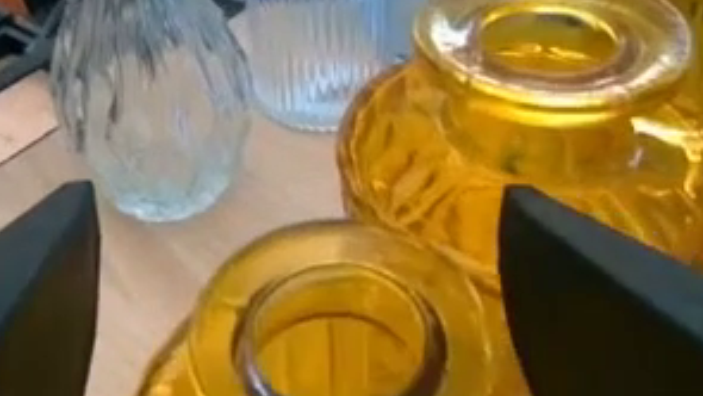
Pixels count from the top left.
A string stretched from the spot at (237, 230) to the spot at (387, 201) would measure 4.1 in.
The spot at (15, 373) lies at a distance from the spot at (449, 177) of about 3.3 in.
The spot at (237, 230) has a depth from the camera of 9.3 in.
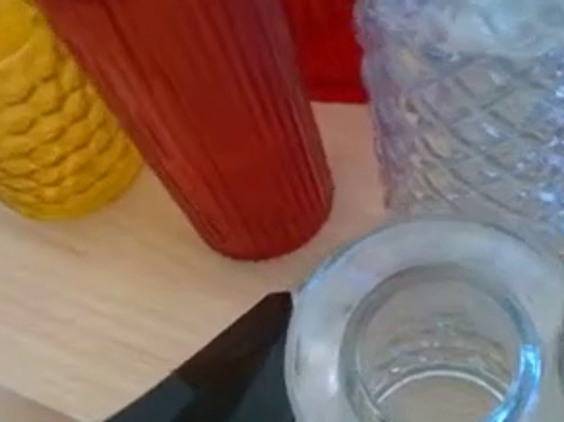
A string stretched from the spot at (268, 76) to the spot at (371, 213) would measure 3.0 in.
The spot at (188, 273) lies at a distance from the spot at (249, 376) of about 5.9 in.
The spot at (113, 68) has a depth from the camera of 5.7 in.
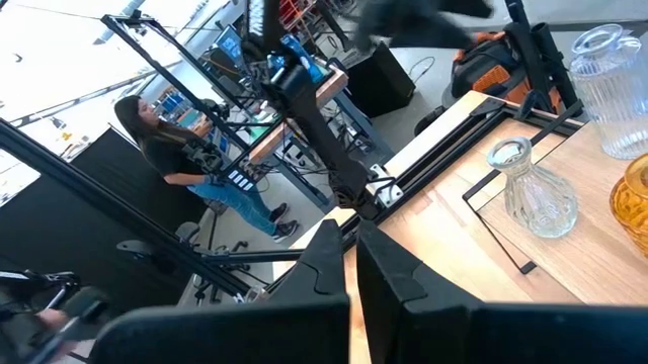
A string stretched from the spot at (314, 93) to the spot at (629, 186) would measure 18.2 in.
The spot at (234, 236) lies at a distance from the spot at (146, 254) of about 32.4 in.
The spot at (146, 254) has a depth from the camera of 100.1 in.
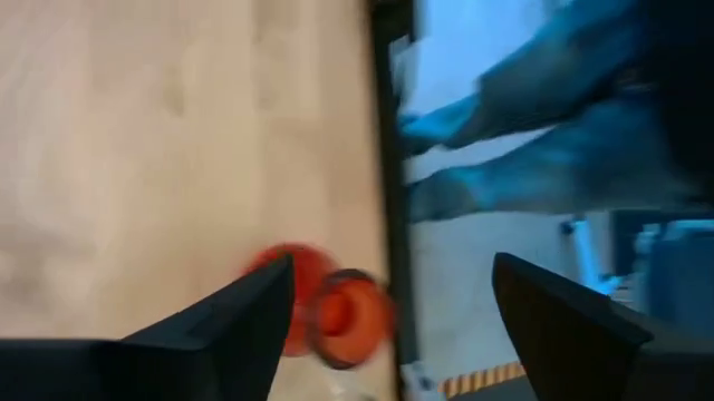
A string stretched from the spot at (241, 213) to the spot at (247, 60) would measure 4.3 in.
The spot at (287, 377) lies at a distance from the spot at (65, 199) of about 6.7 in.
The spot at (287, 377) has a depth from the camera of 9.6 in.
